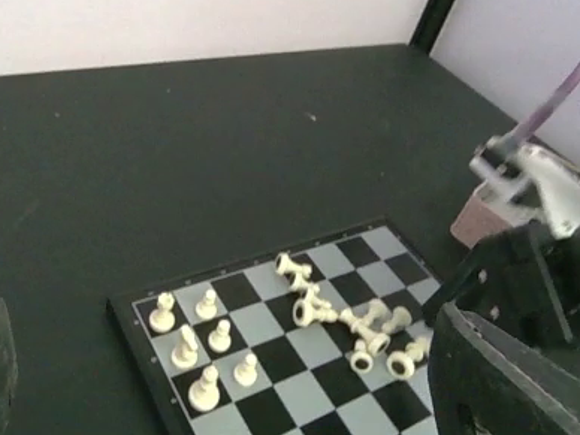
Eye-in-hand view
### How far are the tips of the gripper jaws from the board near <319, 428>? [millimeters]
328

